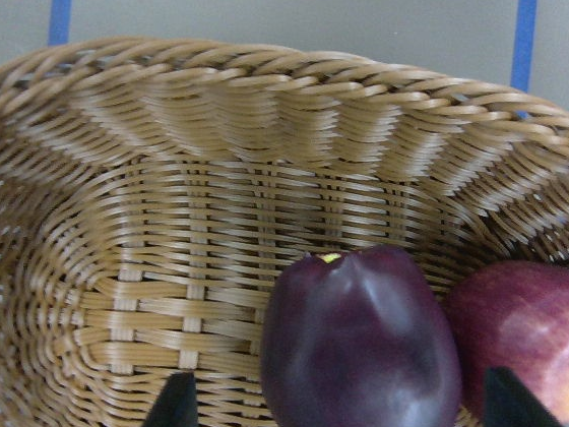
I'd like the distance from the camera to point (271, 313). No need to be exact.
About 185 mm.
Estimate the distance from the camera to point (264, 324). No need to be exact.
About 191 mm.
Give me the depth of point (495, 313). No need to be exact.
About 180 mm.
the depth at point (431, 275)? No need to be exact.
About 229 mm.
Identify the one closer to the camera: point (368, 21) or point (506, 180).
Point (506, 180).
Estimate depth: point (112, 60). No need to be exact.
About 168 mm.
How far is point (112, 60) located from point (495, 313)? No need to be exact.
About 170 mm.
Checking: how far is point (431, 275) from point (264, 324)? No need to be exact.
About 89 mm.
